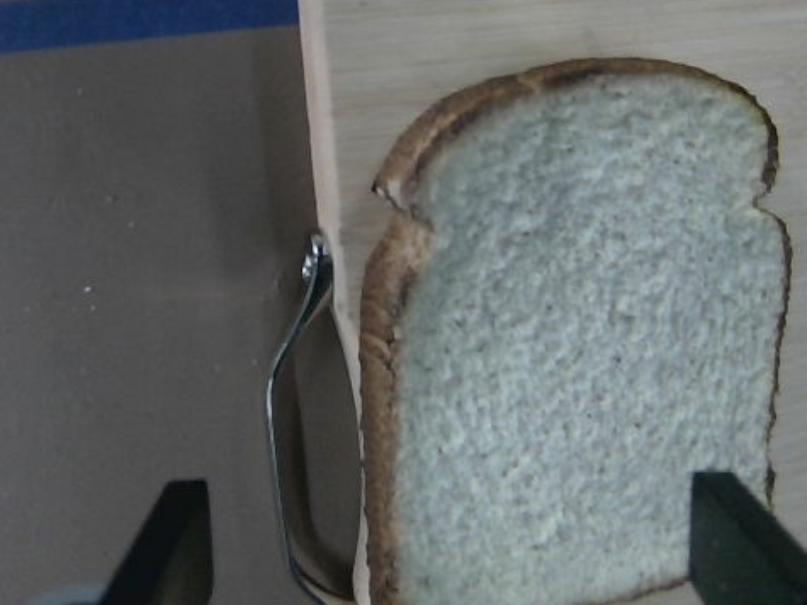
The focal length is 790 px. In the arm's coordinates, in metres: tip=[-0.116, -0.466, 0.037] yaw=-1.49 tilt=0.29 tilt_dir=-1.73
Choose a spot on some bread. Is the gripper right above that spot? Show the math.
Bread: at (576, 279)
Spot straight below the gripper: (417, 453)
Gap right in the picture ≈ 0.039 m
Gap up in the picture ≈ 0.036 m
Picture right, in the arm's axes = (cos(yaw), sin(yaw)) = (cos(-1.49), sin(-1.49)) = (0.081, -0.997)
Picture up, in the arm's axes = (-sin(yaw), cos(yaw)) = (0.997, 0.081)
Move = gap right × picture right + gap up × picture up = 0.039 × (0.081, -0.997) + 0.036 × (0.997, 0.081) = (0.039, -0.036) m
Goal = tip + move = (-0.116, -0.466) + (0.039, -0.036) = (-0.077, -0.502) m
Length of the move = √(0.039² + (-0.036)²) = 0.053 m
Lined up (within 0.02 m)? 0.053 ≥ 0.02, so no
